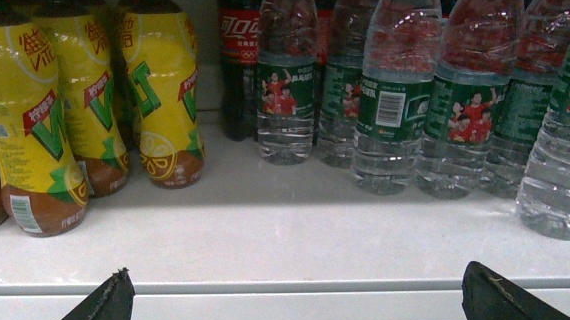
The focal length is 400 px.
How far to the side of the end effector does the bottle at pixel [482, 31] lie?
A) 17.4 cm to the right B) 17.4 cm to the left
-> A)
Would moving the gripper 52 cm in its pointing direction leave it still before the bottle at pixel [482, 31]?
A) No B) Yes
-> A)
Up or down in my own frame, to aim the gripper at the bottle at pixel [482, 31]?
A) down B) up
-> B)
